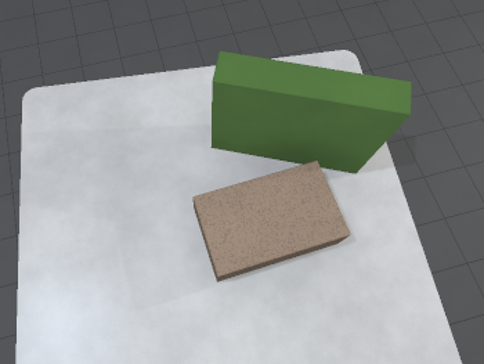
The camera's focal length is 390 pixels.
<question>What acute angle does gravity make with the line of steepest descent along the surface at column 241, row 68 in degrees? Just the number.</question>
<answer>90</answer>
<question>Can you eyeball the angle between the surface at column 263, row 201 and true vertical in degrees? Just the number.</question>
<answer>90</answer>
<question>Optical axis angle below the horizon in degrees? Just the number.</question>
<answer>68</answer>
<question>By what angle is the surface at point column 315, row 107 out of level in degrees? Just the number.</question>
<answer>90</answer>
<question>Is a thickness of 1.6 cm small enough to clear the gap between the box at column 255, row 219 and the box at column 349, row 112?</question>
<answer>No</answer>
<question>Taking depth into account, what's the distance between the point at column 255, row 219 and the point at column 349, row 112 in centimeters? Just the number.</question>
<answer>11.8</answer>
